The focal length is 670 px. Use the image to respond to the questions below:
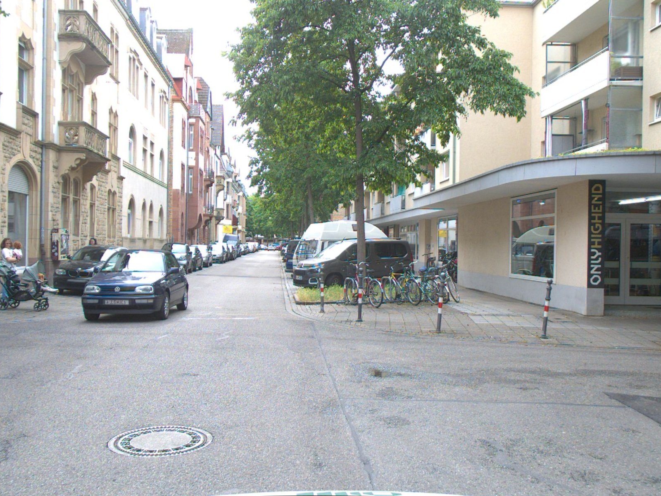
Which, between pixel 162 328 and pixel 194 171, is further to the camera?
pixel 194 171

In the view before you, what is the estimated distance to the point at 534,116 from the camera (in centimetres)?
3073

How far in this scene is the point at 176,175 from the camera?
5281 cm

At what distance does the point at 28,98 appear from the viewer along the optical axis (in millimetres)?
20966

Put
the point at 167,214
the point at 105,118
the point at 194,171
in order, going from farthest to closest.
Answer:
the point at 194,171 > the point at 167,214 > the point at 105,118

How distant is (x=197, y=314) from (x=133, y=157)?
24.1m

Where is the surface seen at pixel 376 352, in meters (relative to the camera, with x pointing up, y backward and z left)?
(-1.39, -9.37, -0.64)

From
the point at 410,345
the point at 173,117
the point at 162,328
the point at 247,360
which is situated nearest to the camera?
the point at 247,360

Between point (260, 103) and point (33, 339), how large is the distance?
10506 mm

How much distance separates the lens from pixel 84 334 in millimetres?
11074

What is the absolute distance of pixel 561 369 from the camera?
8.42 metres

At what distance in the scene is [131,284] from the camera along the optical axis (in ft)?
43.9

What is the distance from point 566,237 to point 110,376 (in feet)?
41.2

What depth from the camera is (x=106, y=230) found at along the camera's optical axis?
1193 inches

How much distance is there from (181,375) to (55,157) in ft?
57.0

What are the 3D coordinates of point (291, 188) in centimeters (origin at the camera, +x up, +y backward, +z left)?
(428, -5048, 298)

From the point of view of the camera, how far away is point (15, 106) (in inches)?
773

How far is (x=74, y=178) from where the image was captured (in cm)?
2517

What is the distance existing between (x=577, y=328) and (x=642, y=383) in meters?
5.82

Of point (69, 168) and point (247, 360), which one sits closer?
point (247, 360)

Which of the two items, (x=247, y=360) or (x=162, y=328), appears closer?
(x=247, y=360)

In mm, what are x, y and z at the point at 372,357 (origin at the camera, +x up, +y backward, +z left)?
(-1397, -8988, -556)

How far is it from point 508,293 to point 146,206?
83.5ft
